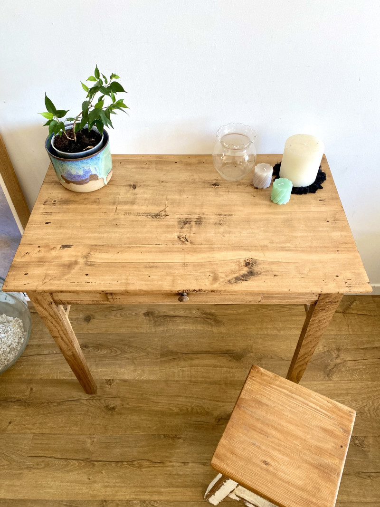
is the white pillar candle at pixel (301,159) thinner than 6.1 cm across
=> No
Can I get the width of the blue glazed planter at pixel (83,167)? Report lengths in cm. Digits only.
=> 16.8
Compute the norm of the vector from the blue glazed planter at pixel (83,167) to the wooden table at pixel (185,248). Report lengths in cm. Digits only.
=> 33.7
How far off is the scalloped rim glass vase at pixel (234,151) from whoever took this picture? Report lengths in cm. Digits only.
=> 144.3
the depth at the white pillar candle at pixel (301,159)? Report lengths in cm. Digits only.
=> 138.5
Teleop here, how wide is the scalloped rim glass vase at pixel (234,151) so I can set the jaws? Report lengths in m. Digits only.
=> 0.114
